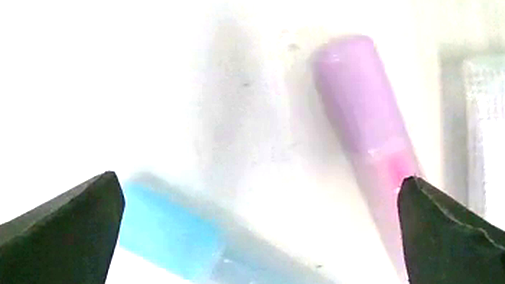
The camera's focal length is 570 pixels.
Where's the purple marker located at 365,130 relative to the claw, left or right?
right
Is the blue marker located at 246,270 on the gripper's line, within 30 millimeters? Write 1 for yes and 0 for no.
0
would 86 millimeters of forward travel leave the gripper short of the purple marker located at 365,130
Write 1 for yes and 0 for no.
0
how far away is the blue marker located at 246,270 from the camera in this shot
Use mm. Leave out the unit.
217
